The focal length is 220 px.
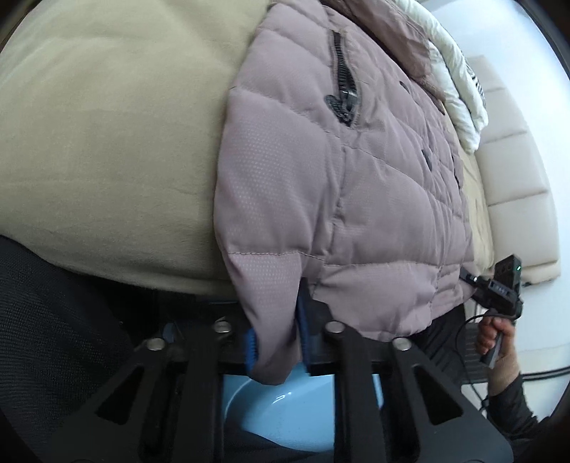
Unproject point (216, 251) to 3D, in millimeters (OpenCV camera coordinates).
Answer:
(-34, 10, 111)

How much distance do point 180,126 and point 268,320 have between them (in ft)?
0.362

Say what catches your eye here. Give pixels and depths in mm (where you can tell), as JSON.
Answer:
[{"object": "beige bed cover", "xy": [106, 142], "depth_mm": 77}, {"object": "white garment", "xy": [459, 95]}]

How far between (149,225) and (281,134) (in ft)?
0.285

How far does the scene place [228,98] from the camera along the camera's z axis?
11.0cm

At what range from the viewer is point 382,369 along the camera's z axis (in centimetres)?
6.2

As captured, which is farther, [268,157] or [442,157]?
[442,157]

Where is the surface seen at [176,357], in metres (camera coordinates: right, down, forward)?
(-0.038, 0.045, 0.064)

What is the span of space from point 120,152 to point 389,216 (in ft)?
0.617

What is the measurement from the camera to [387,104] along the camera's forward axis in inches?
7.61

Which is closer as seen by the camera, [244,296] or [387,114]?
[244,296]

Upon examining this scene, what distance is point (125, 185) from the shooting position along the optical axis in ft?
0.294

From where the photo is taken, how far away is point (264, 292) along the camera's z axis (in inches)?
3.86

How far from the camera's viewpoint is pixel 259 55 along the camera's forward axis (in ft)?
0.386

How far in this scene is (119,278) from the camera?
0.095m

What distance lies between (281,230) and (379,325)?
4.88 inches

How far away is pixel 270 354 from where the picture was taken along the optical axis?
3.87 inches

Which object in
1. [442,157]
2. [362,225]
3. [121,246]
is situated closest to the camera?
[121,246]
